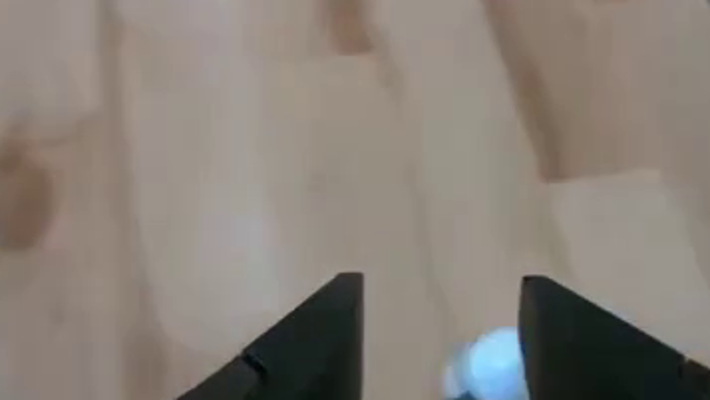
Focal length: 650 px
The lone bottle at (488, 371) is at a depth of 14.6 centimeters.
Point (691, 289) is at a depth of 19.6 centimeters.
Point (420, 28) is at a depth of 22.4 centimeters.
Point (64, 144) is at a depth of 19.4 centimeters.
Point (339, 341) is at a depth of 8.0 centimeters.
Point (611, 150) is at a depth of 21.3 centimeters.
